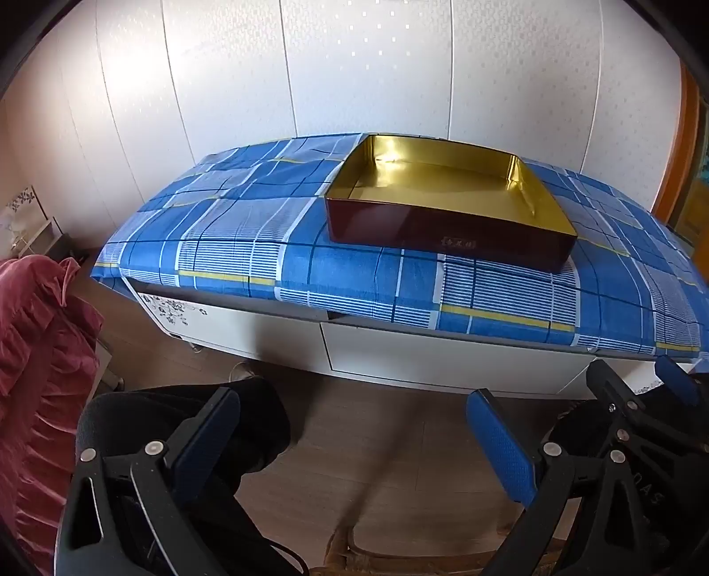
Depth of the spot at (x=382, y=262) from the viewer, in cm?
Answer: 27.8cm.
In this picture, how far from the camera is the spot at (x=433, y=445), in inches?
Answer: 19.1in.
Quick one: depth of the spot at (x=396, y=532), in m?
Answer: 0.381m.
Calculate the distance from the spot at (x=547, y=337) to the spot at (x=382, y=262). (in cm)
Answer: 20.1cm.
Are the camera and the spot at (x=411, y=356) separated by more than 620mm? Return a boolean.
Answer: False
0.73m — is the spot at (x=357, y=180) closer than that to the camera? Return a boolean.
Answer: True
